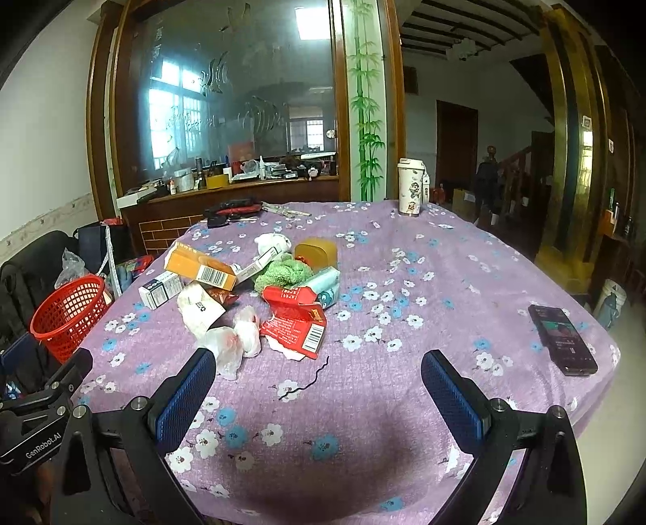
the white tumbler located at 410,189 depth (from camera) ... 28 inches
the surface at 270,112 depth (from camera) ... 39 inches
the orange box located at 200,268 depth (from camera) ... 12 inches
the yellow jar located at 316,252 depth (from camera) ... 15 inches
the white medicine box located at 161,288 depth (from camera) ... 14 inches
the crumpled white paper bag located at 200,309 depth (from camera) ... 10 inches
